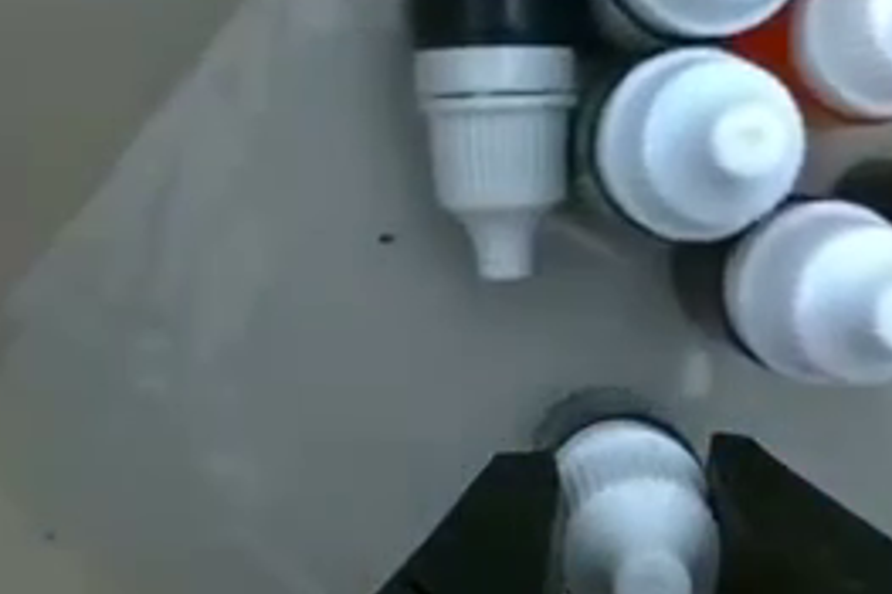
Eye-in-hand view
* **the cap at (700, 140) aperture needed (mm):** 18
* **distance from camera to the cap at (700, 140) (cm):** 9
